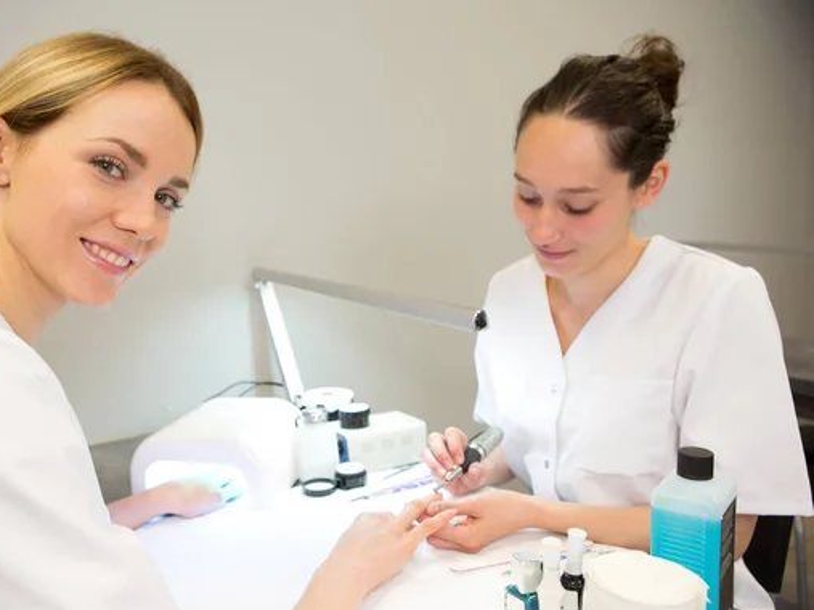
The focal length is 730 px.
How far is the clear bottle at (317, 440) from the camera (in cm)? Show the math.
Endpoints: (313, 406), (318, 480)
Physical span ≈ 13.3 cm
Span in pixels = √((318 − 313)² + (480 − 406)²) = 74 px
Distance = focal length × physical span ÷ span in pixels = 730 × 13.3 ÷ 74 = 131.2 cm
